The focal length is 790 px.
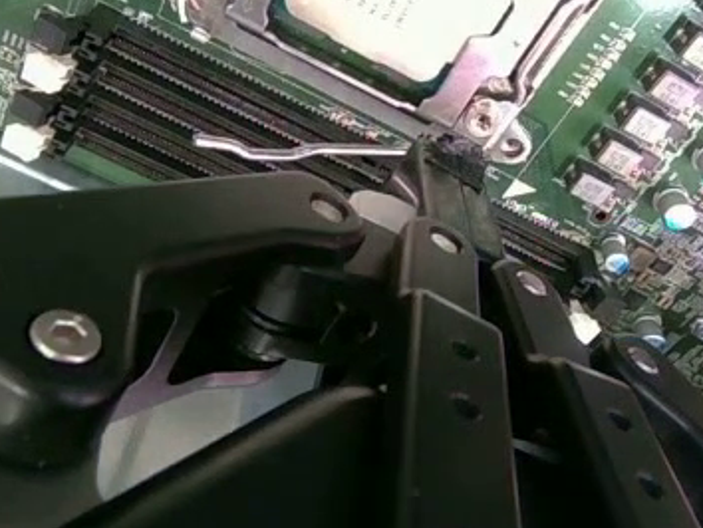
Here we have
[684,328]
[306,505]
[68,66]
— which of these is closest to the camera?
[306,505]

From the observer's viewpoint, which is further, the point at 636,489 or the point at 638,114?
the point at 638,114

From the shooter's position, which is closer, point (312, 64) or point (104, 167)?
point (312, 64)

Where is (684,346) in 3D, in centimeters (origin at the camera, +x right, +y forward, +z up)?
(9.9, 23.2, -2.5)

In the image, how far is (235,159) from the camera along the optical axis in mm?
201

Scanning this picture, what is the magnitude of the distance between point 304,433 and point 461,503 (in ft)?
0.06

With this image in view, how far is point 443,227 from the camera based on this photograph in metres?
0.13

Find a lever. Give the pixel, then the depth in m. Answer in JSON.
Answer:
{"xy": [334, 151], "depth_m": 0.197}

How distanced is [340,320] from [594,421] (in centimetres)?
3.8

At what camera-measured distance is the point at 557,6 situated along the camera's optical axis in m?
0.17

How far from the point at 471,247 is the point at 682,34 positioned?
8.6 centimetres

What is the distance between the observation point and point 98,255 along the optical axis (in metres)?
0.09

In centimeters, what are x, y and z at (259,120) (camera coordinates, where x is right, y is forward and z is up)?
(-2.3, 19.6, 3.6)

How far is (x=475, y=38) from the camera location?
0.563ft

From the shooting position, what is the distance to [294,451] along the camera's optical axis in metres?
0.08

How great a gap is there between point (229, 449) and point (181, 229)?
0.03 metres

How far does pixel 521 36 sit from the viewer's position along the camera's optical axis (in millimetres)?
172

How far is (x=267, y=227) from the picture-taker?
0.10 metres
